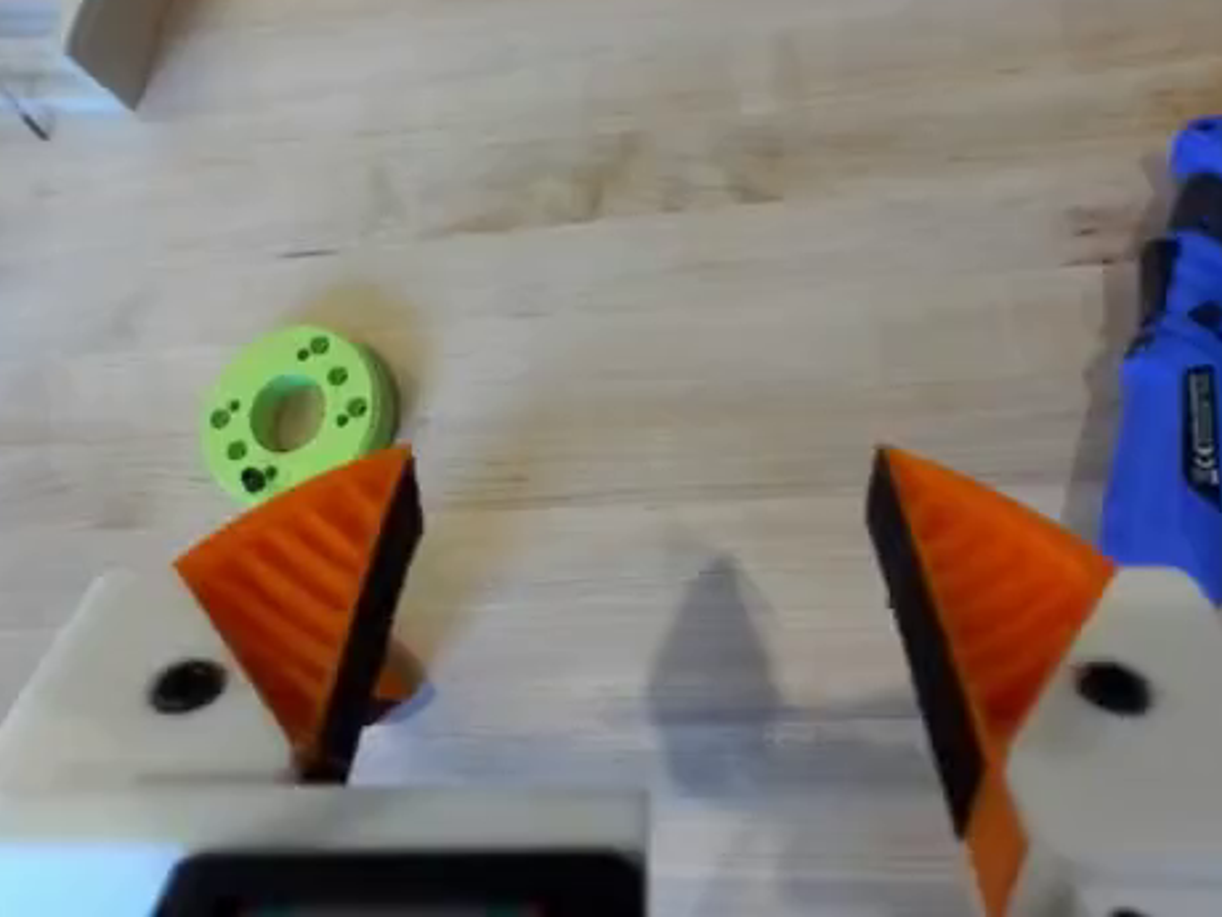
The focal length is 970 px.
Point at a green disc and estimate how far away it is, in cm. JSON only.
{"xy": [304, 370], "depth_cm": 44.7}
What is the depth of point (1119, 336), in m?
0.392
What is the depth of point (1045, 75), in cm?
42.9
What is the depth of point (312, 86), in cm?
51.6
